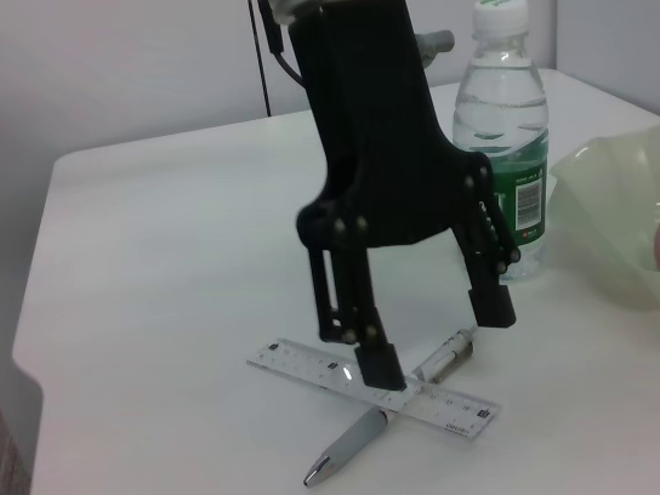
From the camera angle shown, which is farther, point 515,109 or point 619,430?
point 515,109

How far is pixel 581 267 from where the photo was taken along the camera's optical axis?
0.490m

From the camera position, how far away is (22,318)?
51.5 cm

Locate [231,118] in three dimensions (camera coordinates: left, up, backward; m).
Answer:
(0.116, 0.152, -0.870)

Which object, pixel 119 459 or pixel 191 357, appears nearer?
pixel 119 459

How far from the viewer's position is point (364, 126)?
11.25 inches

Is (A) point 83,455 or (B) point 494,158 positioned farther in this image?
(B) point 494,158

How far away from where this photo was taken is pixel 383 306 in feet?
1.564

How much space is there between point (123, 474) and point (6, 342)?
1.976ft

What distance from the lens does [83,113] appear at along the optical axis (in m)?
0.810

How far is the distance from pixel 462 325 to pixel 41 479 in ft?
0.806

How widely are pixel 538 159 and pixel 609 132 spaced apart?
0.286 meters

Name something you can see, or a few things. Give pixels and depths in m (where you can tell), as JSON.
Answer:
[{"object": "ruler", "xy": [299, 362], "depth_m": 0.436}, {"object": "pen", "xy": [350, 445], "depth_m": 0.362}, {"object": "pale green fruit plate", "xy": [615, 234]}]

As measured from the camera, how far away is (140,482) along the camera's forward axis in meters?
0.366

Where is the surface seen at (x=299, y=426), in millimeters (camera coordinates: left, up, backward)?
(16, -94, -387)

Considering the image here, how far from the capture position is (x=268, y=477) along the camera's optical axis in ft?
1.176

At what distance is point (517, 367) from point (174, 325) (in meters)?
0.221

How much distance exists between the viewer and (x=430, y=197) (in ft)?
0.976
